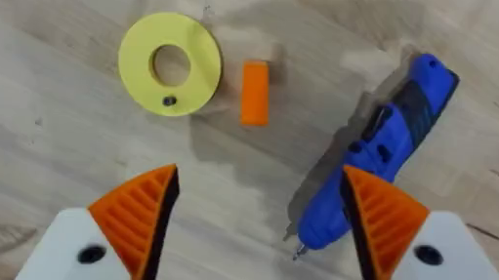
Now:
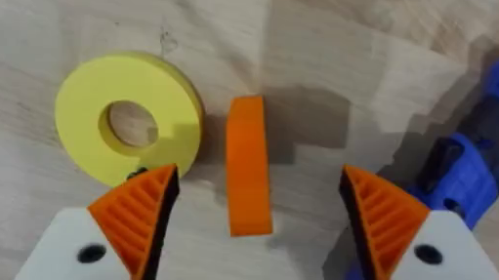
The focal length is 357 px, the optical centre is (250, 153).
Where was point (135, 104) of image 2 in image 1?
[175, 52]
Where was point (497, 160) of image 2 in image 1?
[412, 120]
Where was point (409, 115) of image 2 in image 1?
[361, 91]
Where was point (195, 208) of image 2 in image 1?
[201, 141]
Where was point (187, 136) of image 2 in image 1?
[209, 78]
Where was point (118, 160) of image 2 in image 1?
[157, 89]
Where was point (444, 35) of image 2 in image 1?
[386, 40]
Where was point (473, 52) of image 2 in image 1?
[403, 53]
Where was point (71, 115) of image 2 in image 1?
[131, 49]
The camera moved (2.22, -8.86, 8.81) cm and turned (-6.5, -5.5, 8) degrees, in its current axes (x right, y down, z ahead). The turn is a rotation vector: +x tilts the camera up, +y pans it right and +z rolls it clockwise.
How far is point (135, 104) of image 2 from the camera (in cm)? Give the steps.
Match in image 1: (175, 52)
Lens distortion: small
With the camera's turn undone = (175, 52) rotated by (6.5, 5.5, -8) degrees = (192, 18)
Parallax in y = 18 - 104 = -86 px
Pixels from centre = 18 - 153 = -135 px
Depth = (focal length * move down - pixels from centre * move ahead) / parallax = (357 * (-8.86) - (-135) * 8.81) / (-86) = (-3163.02 - (-1189.35)) / (-86) = -1973.67 / (-86) = 22.9 cm
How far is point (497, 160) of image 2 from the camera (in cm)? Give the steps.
Match in image 1: (412, 120)
Lens distortion: small
With the camera's turn undone = (412, 120) rotated by (6.5, 5.5, -8) degrees = (450, 49)
Parallax in y = 49 - 160 = -111 px
Pixels from centre = 49 - 153 = -104 px
Depth = (focal length * move down - pixels from centre * move ahead) / parallax = (357 * (-8.86) - (-104) * 8.81) / (-111) = (-3163.02 - (-916.24)) / (-111) = -2246.78 / (-111) = 20.2 cm
